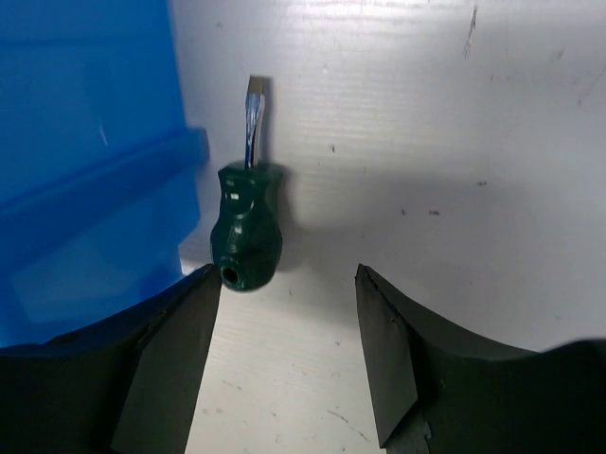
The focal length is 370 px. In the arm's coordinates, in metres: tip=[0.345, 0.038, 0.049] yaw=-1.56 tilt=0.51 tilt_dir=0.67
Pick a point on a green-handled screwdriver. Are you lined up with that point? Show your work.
Green-handled screwdriver: at (244, 235)
Going straight down, the gripper lands at: (317, 230)
Offset right in the picture ≈ -0.025 m
Offset up in the picture ≈ 0.006 m
Picture right, in the arm's axes = (cos(yaw), sin(yaw)) = (cos(-1.56), sin(-1.56)) = (0.011, -1.000)
Picture up, in the arm's axes = (-sin(yaw), cos(yaw)) = (1.000, 0.011)
Move = offset right * picture right + offset up * picture up = -0.025 * (0.011, -1.000) + 0.006 * (1.000, 0.011) = (0.006, 0.025) m
Goal = tip + move = (0.345, 0.038) + (0.006, 0.025) = (0.351, 0.063) m
Length of the move = sqrt(0.006^2 + 0.025^2) = 0.026 m
Lined up (within 0.02 m)? 0.026 >= 0.02, so no
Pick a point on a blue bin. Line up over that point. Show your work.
Blue bin: at (101, 156)
Going straight down, the gripper lands at: (317, 230)
Offset right in the picture ≈ -0.060 m
Offset up in the picture ≈ 0.048 m
Picture right, in the arm's axes = (cos(yaw), sin(yaw)) = (cos(-1.56), sin(-1.56)) = (0.011, -1.000)
Picture up, in the arm's axes = (-sin(yaw), cos(yaw)) = (1.000, 0.011)
Move = offset right * picture right + offset up * picture up = -0.060 * (0.011, -1.000) + 0.048 * (1.000, 0.011) = (0.047, 0.061) m
Goal = tip + move = (0.345, 0.038) + (0.047, 0.061) = (0.392, 0.099) m
Length of the move = sqrt(0.047^2 + 0.061^2) = 0.077 m
Lined up already (within 0.02 m)? 0.077 >= 0.02, so no
